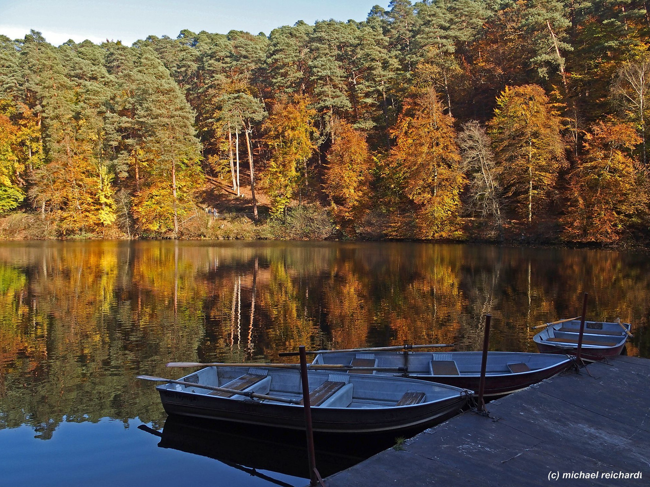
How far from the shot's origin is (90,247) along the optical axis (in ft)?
150

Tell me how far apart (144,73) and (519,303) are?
2119 inches

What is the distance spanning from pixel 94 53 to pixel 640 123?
75.4 m

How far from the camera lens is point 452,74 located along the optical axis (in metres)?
53.8

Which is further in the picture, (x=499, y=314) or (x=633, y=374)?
(x=499, y=314)

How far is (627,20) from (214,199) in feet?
152

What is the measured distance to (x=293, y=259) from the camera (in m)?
35.4

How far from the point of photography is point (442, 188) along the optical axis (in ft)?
153

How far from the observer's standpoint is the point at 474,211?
46.3 m

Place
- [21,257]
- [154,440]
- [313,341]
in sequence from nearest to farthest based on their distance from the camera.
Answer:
1. [154,440]
2. [313,341]
3. [21,257]

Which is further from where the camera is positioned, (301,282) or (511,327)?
(301,282)

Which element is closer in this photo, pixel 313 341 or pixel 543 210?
pixel 313 341

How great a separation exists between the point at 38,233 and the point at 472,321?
54.4 meters

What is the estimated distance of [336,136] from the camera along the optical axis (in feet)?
180

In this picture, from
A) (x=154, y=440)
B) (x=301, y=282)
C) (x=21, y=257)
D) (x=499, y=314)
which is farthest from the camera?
(x=21, y=257)

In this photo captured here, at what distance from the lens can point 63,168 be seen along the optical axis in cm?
5494

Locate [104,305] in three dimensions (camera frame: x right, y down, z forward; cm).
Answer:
(-883, 246, 1960)

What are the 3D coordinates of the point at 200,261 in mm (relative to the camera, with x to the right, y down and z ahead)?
(-8706, 1248, 34347)

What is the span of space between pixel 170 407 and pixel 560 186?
138 feet

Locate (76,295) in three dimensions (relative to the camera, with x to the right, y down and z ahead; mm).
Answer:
(-10880, 2282, 21465)

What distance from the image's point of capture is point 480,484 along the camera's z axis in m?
5.99

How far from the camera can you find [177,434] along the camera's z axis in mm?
8820

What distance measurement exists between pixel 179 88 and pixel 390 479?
224 ft
